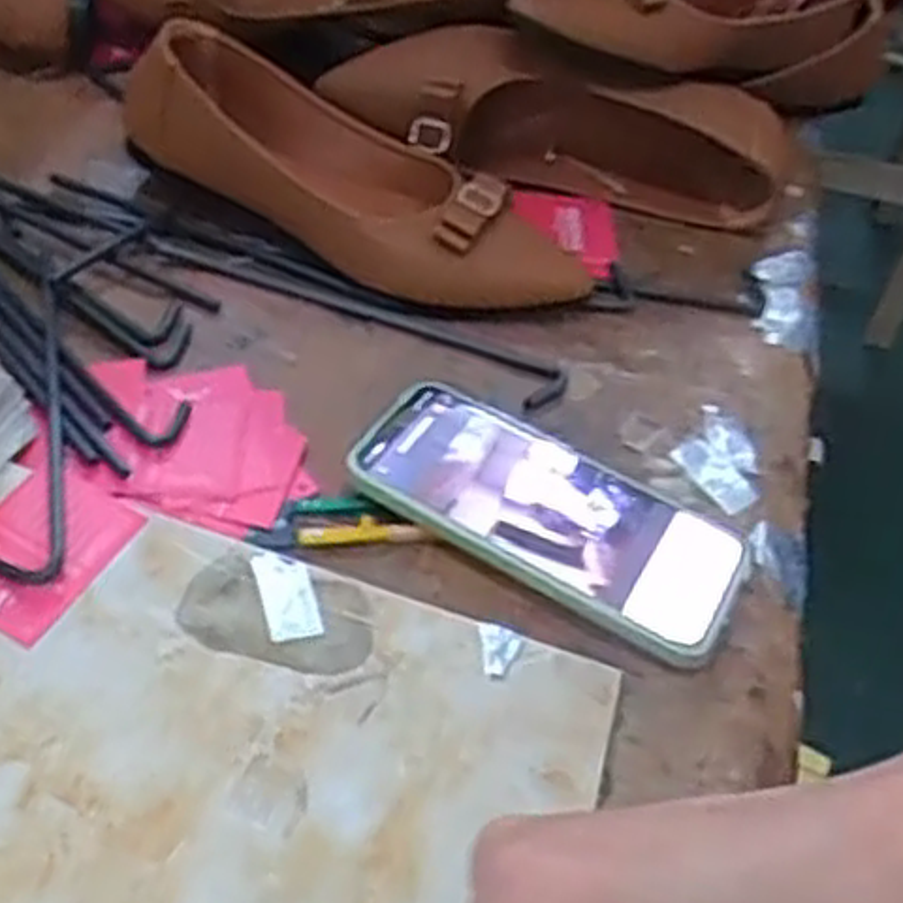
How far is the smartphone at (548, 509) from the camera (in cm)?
51.8
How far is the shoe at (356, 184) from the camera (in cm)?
63.0
